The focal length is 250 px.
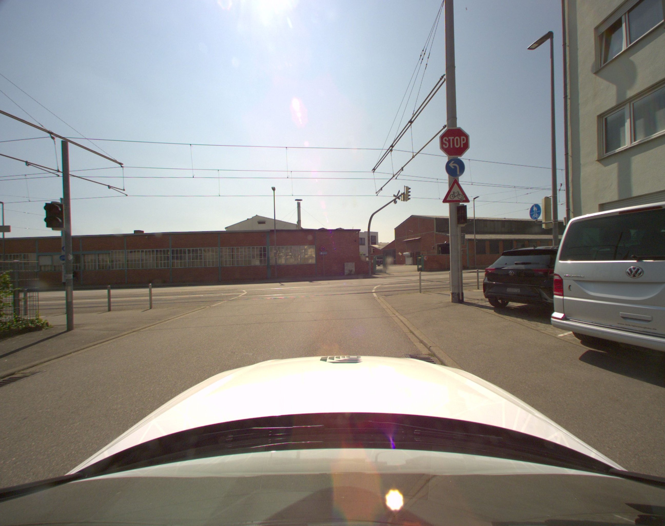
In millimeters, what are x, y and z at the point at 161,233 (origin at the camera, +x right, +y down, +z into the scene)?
(-18387, -2852, 26041)

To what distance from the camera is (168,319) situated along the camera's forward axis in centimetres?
651

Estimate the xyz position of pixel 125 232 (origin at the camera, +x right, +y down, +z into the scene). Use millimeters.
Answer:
(-22380, -3001, 26257)

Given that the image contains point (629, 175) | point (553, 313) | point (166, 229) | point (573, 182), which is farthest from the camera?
point (166, 229)

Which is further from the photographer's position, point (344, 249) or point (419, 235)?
point (419, 235)

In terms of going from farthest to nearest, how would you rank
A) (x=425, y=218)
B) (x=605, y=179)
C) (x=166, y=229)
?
(x=425, y=218), (x=166, y=229), (x=605, y=179)

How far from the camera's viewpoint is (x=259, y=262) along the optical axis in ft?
87.3

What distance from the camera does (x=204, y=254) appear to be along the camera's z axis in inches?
1041

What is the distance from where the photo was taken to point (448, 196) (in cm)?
749

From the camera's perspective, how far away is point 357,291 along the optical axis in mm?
11742

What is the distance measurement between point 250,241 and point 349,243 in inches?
420

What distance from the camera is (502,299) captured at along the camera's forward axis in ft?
21.7

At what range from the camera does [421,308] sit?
276 inches

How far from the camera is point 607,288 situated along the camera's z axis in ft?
9.98

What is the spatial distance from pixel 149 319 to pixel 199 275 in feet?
71.0

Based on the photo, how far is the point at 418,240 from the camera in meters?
43.0

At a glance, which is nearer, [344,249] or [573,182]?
[573,182]

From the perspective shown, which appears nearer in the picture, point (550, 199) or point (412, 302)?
point (412, 302)

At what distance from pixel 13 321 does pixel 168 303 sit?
3.96m

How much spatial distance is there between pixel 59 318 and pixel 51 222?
2561 millimetres

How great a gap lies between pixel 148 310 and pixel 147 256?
79.1ft

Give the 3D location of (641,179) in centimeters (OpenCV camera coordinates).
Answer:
(827, -221, 676)

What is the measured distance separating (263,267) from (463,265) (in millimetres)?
25098
